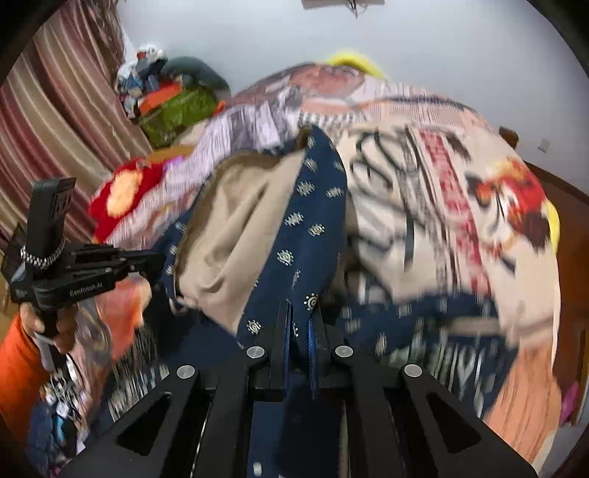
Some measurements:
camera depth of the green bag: 1126 mm
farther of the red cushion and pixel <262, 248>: The red cushion
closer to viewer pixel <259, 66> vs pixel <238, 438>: Pixel <238, 438>
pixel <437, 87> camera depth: 800 mm
